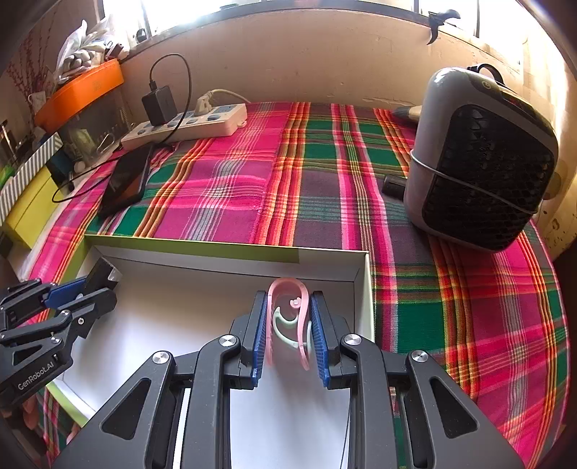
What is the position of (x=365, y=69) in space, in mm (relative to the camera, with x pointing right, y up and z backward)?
(145, 318, -299)

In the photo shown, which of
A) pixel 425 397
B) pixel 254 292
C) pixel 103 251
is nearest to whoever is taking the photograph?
pixel 425 397

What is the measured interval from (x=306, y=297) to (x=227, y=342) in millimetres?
53

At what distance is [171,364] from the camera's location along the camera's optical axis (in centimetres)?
6.0

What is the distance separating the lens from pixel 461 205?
0.385ft

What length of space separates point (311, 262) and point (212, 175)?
16.0 centimetres

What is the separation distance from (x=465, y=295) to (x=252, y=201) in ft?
0.64

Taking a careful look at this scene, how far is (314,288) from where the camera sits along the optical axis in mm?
140

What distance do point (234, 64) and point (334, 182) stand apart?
1.160 ft

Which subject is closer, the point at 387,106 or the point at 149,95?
the point at 149,95

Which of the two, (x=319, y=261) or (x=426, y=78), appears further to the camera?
(x=426, y=78)

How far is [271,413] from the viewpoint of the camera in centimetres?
9.6

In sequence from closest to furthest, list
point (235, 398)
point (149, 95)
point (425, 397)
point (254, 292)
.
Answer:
point (425, 397), point (235, 398), point (254, 292), point (149, 95)

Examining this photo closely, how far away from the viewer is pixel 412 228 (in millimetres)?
165

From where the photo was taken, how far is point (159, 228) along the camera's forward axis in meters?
0.19

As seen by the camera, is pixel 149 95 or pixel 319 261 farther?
pixel 149 95

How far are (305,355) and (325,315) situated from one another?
3.2 cm

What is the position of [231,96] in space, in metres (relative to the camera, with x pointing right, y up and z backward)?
(-0.105, 0.277, -0.347)

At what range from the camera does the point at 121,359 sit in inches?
4.46

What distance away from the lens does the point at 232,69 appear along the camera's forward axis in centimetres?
33.6

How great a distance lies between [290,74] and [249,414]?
0.48m

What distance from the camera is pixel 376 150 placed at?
0.24 metres

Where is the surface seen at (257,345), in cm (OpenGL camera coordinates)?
(-1.1, -3.8, -7.5)
